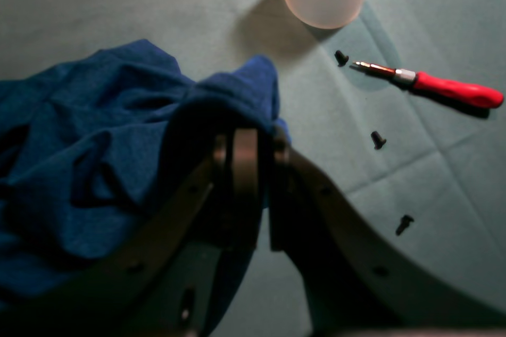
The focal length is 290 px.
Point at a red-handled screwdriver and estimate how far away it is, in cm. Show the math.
Pixel: (477, 95)
Endpoints: (355, 65), (502, 102)
Span in pixels = √((502 − 355)² + (102 − 65)²) = 152 px
Physical span ≈ 14.5 cm
Depth = focal length × physical span / span in pixels = 290 × 14.5 / 152 = 27.7 cm
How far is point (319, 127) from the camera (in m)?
0.262
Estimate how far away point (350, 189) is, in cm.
24.8
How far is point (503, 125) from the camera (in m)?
0.288
